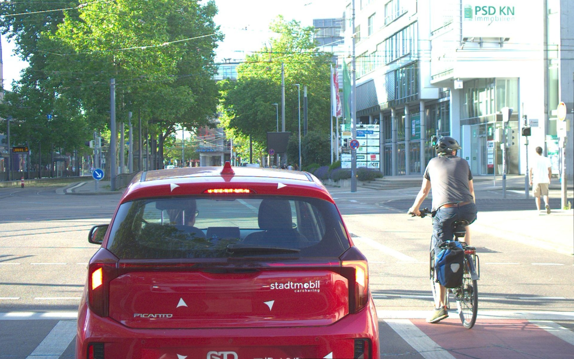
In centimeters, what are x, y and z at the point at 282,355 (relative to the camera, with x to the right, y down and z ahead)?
(-1, 88, 504)

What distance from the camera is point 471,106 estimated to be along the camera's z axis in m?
75.1

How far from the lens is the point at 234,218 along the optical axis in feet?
17.3

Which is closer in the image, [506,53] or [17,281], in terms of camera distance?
[17,281]

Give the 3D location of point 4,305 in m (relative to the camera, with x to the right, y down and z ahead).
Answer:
(-3.01, 1.37, 10.99)

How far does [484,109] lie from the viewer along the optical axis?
71.7 meters

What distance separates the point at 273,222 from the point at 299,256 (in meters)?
0.25

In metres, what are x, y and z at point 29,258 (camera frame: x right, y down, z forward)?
(-4.05, 1.29, 16.19)

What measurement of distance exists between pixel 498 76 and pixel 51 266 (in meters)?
55.0

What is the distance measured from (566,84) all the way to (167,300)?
6206cm

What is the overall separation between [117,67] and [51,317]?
53.8 metres

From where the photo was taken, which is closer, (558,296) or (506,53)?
(558,296)

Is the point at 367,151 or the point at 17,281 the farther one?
the point at 367,151

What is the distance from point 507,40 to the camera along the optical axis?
6660 centimetres

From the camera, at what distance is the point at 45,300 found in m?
11.3

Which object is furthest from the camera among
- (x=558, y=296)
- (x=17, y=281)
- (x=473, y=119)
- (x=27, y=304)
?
(x=473, y=119)

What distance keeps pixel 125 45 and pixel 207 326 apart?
58.0m

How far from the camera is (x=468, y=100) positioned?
75427mm

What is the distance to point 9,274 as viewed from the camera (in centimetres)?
1394

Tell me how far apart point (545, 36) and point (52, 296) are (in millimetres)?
59438

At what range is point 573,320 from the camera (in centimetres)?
1023

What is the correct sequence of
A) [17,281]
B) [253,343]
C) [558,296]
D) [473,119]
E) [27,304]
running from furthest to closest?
[473,119]
[17,281]
[558,296]
[27,304]
[253,343]

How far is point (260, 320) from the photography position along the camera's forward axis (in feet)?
16.8
